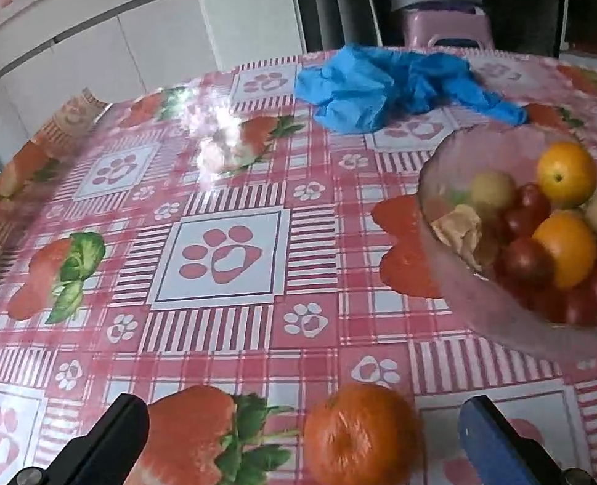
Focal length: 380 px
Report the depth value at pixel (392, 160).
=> Roughly 24.9 cm from the viewpoint.
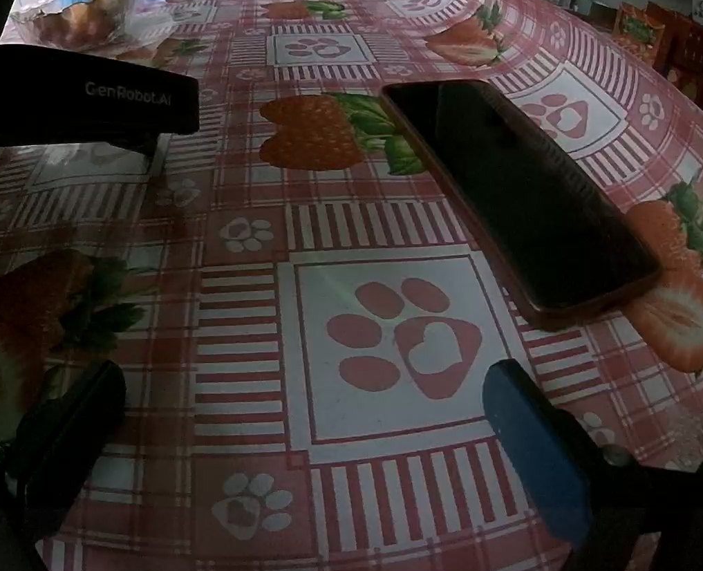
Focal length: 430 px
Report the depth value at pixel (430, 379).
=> Roughly 12.4 cm from the viewpoint.
